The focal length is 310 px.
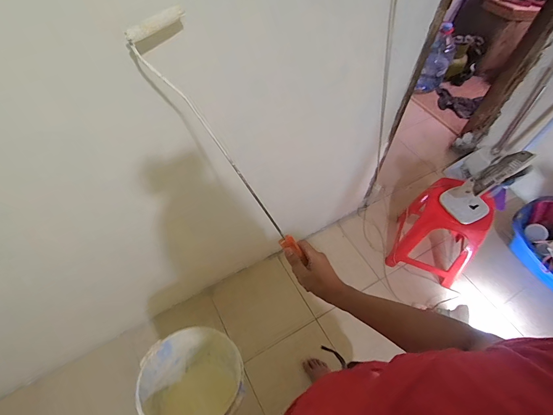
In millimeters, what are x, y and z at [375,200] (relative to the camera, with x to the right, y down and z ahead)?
(610, -45, 1897)

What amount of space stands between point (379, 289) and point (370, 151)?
77.7 centimetres

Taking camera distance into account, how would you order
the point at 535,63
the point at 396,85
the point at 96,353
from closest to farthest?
the point at 396,85
the point at 96,353
the point at 535,63

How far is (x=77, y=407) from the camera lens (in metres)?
1.414

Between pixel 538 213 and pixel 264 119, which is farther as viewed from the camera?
pixel 538 213

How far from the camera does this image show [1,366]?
1.433m

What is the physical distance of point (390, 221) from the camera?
74.76 inches

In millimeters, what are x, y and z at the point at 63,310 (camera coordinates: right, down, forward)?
(-1015, 491, 1471)

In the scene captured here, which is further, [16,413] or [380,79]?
[16,413]

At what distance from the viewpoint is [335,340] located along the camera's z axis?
1525 millimetres

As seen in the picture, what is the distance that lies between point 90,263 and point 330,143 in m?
1.230

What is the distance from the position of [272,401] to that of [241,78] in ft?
4.645

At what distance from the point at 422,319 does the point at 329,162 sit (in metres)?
0.985

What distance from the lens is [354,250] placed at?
5.850 feet

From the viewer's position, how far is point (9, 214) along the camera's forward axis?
1293mm

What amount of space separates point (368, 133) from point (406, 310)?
923 mm

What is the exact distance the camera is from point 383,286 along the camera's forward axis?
170.2cm

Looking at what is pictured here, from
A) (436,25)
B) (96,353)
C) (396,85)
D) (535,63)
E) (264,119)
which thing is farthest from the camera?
(535,63)

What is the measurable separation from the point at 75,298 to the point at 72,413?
1.696ft

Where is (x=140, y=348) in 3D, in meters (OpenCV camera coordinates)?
(-0.669, 0.698, 1.525)

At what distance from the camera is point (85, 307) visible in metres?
1.490

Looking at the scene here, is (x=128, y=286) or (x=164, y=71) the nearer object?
(x=164, y=71)

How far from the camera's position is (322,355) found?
151.3 cm
